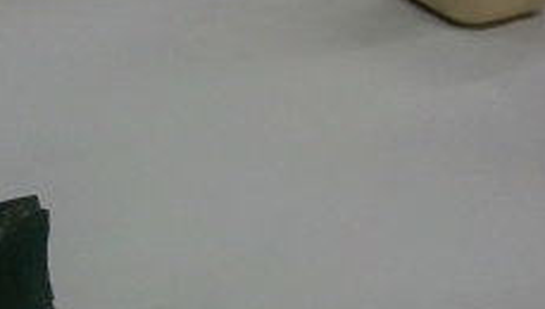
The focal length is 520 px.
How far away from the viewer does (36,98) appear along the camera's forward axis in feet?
0.85

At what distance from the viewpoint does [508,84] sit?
0.28m

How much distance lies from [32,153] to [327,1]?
0.22m

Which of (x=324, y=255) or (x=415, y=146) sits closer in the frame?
(x=324, y=255)

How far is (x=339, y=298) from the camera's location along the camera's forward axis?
6.71 inches

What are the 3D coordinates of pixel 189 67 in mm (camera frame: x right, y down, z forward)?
(-46, -47, 287)

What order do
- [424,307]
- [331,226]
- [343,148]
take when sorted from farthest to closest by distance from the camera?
[343,148] > [331,226] > [424,307]

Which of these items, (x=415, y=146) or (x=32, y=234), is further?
(x=415, y=146)

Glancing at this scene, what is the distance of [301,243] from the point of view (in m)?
0.19

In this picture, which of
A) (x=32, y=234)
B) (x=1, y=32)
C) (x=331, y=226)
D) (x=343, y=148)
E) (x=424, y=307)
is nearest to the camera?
(x=32, y=234)

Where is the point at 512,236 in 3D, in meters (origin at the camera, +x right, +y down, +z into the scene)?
(0.091, 0.031, 0.195)

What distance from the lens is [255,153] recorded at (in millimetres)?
229

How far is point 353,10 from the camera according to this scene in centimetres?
35.1

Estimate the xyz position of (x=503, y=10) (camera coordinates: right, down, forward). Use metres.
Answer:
(0.141, -0.087, 0.329)

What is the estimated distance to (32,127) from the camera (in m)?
0.24

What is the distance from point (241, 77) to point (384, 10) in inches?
5.03

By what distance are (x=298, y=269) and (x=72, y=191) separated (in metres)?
0.10

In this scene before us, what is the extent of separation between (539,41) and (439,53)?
0.221 feet

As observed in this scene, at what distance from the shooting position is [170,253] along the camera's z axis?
0.600 ft

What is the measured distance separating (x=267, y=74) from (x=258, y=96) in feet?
0.07

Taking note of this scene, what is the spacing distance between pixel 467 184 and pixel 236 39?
0.535ft

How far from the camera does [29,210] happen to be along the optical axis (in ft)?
0.27

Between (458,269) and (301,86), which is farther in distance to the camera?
(301,86)
